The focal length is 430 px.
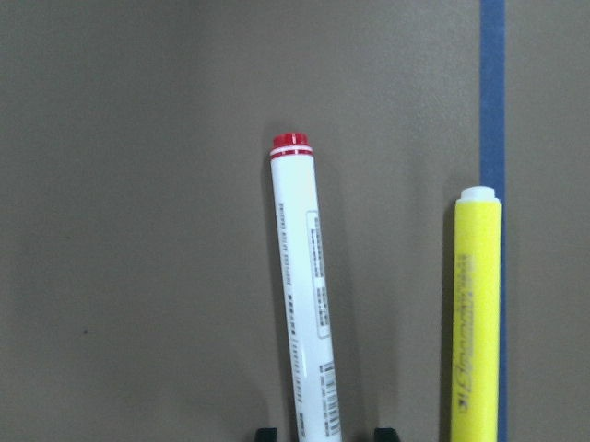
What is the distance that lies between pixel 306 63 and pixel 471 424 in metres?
0.147

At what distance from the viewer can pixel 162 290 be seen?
0.162 m

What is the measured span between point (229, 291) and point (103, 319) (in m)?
0.048

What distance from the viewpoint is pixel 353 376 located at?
0.161 meters

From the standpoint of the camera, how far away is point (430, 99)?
169mm

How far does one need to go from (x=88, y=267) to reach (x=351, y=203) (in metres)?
0.103

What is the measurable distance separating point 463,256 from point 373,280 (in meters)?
0.034

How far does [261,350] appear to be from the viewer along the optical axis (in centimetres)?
16.2

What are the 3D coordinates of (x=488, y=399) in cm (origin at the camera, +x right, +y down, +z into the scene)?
(6.8, 6.2, 15.0)

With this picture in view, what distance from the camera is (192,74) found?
0.168m

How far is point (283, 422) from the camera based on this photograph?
0.160m

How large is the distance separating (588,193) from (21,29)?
23.3 cm

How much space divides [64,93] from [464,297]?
170mm

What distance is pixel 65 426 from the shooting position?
0.518 ft

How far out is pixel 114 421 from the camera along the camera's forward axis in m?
0.159

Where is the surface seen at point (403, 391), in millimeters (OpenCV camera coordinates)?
(41, 64, 161)

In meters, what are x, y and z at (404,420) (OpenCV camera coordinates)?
(0.041, 0.074, 0.161)

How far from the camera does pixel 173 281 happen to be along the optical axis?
0.162 meters
